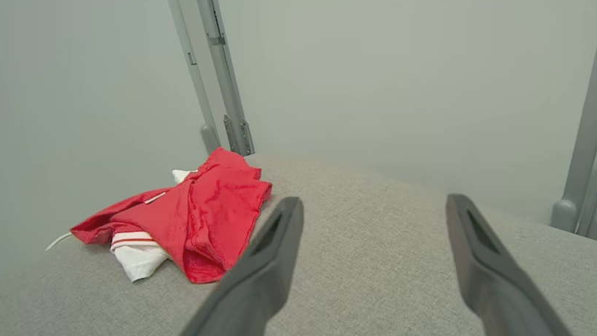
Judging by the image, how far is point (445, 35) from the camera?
0.637 metres

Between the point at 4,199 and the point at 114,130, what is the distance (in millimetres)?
277

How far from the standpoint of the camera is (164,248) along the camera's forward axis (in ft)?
1.299

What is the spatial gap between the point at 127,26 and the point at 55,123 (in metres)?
0.293

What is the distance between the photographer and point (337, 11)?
802mm

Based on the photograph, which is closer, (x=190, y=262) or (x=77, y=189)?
(x=190, y=262)

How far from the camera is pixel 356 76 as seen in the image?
835mm

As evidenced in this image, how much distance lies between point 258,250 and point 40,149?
1037 millimetres

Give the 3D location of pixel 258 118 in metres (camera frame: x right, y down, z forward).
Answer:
(-0.121, -0.158, 1.200)

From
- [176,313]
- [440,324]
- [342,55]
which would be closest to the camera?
[440,324]

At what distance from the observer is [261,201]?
1.559 feet

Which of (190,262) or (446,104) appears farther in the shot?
(446,104)

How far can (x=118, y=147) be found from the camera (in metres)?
1.053

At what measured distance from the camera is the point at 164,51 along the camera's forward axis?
3.495ft

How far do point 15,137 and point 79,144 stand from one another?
4.93 inches

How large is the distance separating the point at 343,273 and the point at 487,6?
1.673 feet

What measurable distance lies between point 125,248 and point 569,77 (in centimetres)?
65.1

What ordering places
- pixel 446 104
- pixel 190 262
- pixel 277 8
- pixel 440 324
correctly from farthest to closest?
pixel 277 8 > pixel 446 104 > pixel 190 262 > pixel 440 324

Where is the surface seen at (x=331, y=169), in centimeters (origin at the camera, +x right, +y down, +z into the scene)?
(5.2, 0.3, 56.6)

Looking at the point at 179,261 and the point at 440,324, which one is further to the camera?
the point at 179,261

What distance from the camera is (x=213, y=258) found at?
0.383 meters

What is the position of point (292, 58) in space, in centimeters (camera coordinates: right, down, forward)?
(-1.0, -28.5, 97.0)

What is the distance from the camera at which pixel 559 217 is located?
1.933 ft
